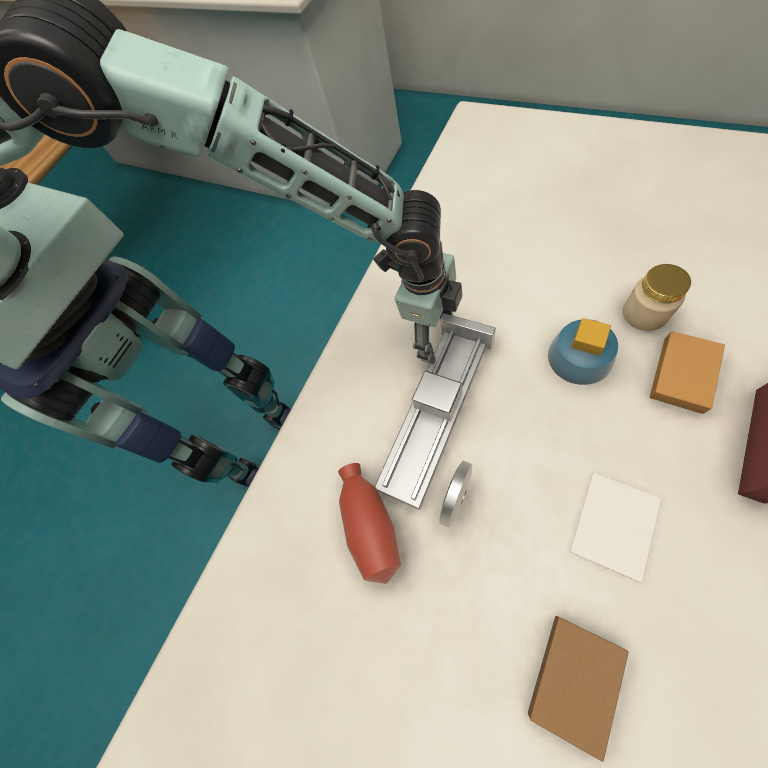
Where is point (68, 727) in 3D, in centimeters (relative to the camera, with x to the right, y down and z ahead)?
(-101.5, 110.5, 133.9)

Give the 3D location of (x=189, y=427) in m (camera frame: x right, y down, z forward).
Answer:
(-0.794, 0.178, 1.699)

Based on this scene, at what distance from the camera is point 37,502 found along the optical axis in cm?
169.1

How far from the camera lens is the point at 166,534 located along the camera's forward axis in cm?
153.6

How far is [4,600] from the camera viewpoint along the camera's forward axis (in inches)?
61.03

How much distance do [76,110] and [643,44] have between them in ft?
7.27

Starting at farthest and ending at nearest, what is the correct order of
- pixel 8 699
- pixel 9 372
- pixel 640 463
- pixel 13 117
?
1. pixel 8 699
2. pixel 9 372
3. pixel 640 463
4. pixel 13 117

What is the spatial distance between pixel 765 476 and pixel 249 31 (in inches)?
71.12

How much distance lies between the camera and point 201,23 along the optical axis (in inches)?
56.25

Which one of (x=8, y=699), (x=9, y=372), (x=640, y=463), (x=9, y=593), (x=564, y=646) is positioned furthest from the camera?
(x=9, y=593)

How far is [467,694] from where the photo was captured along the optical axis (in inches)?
22.91

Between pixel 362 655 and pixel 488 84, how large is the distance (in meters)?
2.47

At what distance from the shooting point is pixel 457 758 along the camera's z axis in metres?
0.56

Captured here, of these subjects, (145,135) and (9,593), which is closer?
(145,135)

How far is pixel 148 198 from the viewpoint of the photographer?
2.34 meters

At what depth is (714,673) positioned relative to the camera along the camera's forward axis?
0.54m

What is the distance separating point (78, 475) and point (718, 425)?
2.09 meters

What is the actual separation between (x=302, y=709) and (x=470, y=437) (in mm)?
483

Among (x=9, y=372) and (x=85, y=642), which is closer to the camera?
(x=9, y=372)

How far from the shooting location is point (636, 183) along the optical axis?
87.1 cm

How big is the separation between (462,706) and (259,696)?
11.88 inches

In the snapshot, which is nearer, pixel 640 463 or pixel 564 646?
pixel 564 646

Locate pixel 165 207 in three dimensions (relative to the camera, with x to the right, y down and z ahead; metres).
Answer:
(-1.197, -0.967, 2.280)
